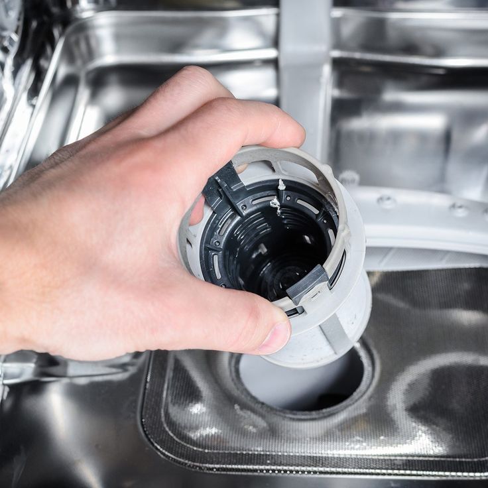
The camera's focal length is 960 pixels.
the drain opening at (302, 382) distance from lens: 58.0 cm
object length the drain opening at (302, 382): 7.0 cm
